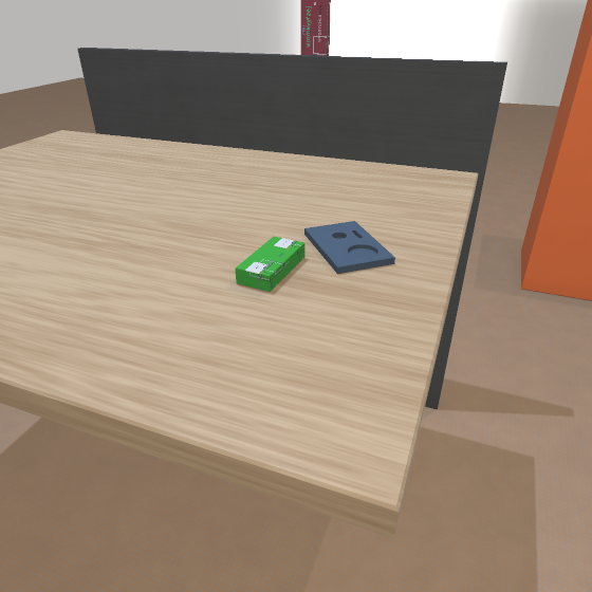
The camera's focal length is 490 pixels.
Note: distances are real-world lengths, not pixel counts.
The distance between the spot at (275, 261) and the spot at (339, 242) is 0.094m.
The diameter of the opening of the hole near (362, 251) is 0.033m.
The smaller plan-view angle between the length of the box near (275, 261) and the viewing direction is 26 degrees.
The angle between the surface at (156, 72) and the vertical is 0 degrees.
